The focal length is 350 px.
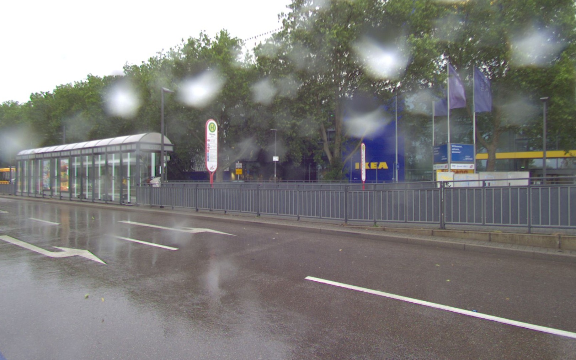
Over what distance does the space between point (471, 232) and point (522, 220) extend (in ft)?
2.72

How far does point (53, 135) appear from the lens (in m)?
61.0

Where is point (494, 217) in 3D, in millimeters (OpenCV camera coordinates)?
(3829, 665, 6948)

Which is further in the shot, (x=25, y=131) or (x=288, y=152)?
(x=25, y=131)

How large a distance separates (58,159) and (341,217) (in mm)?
22132

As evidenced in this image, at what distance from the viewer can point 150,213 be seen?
1267 centimetres

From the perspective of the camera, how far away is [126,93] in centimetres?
4234

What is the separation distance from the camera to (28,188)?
25.0m

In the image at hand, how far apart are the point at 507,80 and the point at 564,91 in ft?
12.7

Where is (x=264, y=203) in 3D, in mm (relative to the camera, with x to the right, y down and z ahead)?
(-684, 665, 10298)

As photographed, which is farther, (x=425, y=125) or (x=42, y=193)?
(x=425, y=125)

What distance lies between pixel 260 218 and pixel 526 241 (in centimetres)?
612

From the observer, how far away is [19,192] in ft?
78.3

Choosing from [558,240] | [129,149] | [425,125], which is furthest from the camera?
[425,125]

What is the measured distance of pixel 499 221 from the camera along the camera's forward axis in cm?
684

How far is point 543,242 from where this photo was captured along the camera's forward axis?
639cm

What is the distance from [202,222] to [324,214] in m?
3.85

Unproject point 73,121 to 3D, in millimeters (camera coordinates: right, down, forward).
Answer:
(-36478, -9542, 57437)

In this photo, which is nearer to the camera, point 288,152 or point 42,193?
point 42,193

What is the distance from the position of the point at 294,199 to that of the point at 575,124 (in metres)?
27.6

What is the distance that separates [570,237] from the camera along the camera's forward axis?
6.21 metres

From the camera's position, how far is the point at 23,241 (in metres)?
7.82

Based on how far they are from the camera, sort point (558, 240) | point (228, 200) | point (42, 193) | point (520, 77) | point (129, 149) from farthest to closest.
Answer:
1. point (520, 77)
2. point (42, 193)
3. point (129, 149)
4. point (228, 200)
5. point (558, 240)
